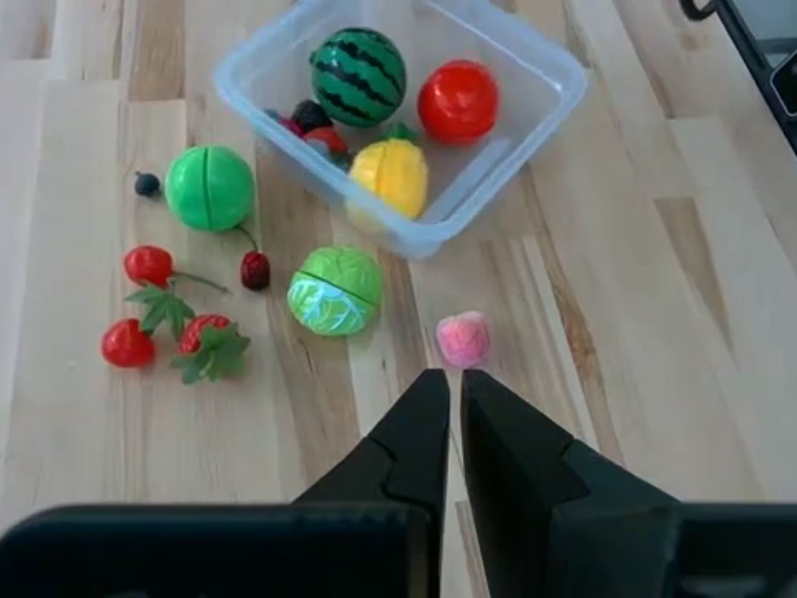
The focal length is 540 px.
For the green ball at (208, 176) and the yellow fruit at (389, 168), the object farther from the fingertips of the gripper is the green ball.
The displacement taking the striped watermelon ball at (356, 63) to the red tomato at (460, 92), expressed in the camera's left/right, up/down and forward/back, is 64 mm right, 11 mm down and 16 mm forward.
